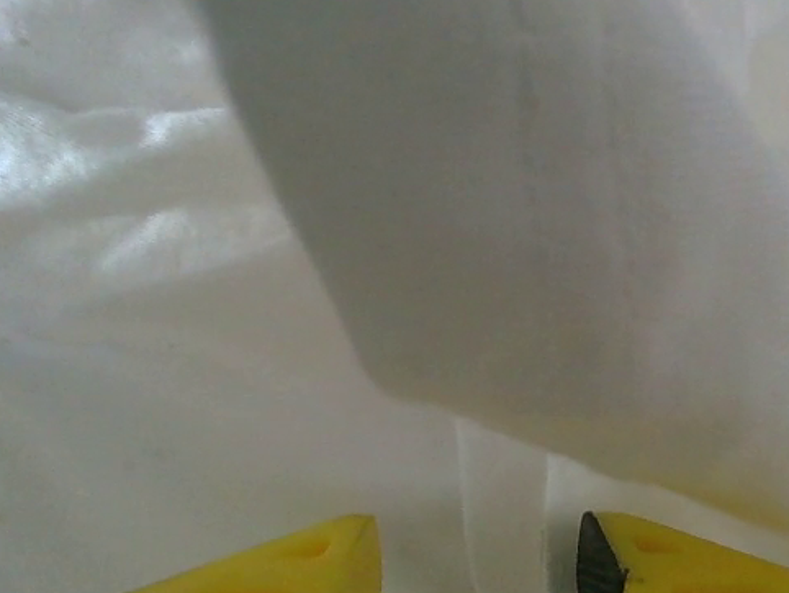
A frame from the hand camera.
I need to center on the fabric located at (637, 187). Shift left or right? The answer is right.
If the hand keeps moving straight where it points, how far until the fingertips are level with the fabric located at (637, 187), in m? 0.070 m in the pointing direction.
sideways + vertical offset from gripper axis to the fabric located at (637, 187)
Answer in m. Move 0.034 m to the right and 0.033 m up.
